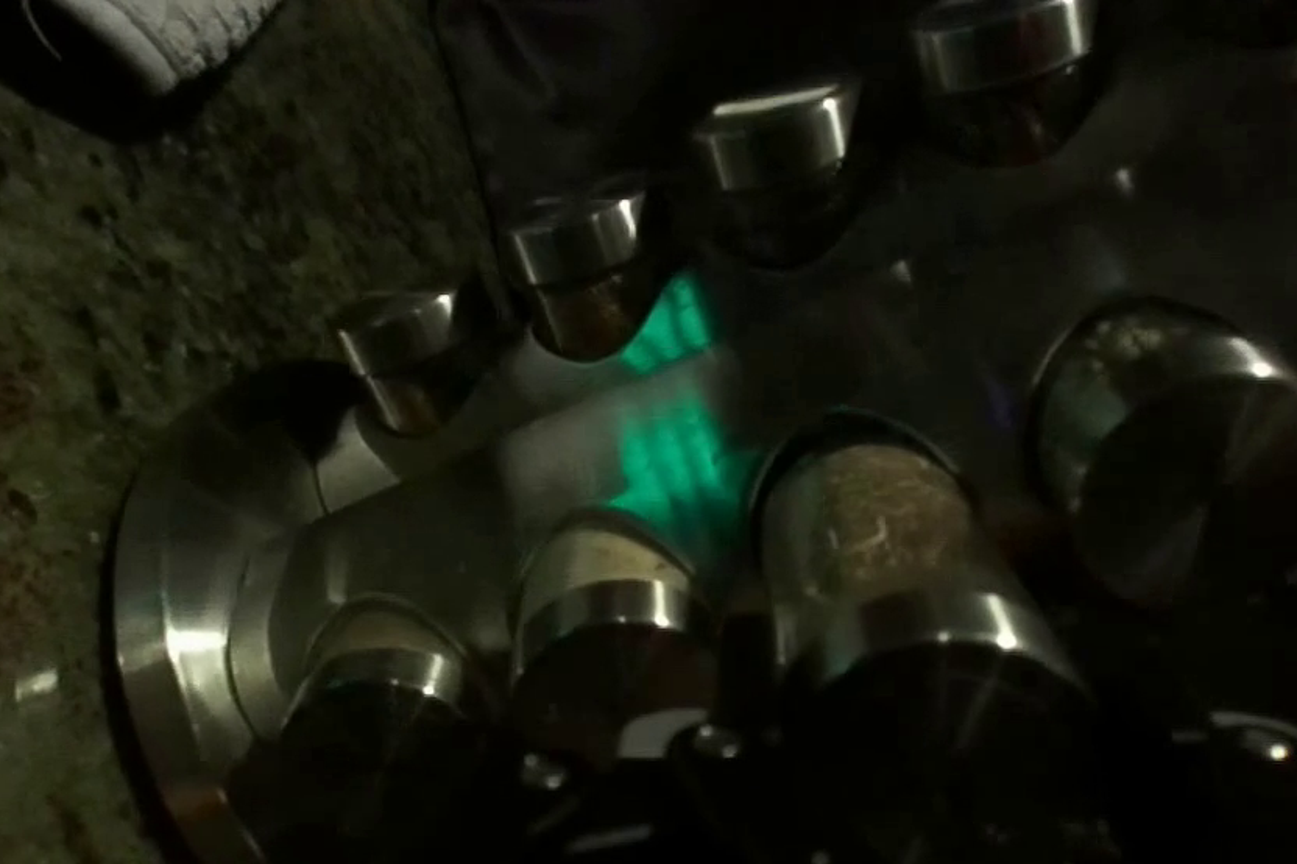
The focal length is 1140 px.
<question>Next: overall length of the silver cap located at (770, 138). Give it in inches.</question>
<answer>1.5 inches</answer>
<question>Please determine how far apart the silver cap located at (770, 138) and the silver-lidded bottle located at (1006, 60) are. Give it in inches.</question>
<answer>2.2 inches</answer>
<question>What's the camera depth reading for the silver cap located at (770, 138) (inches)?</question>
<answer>10.8 inches</answer>
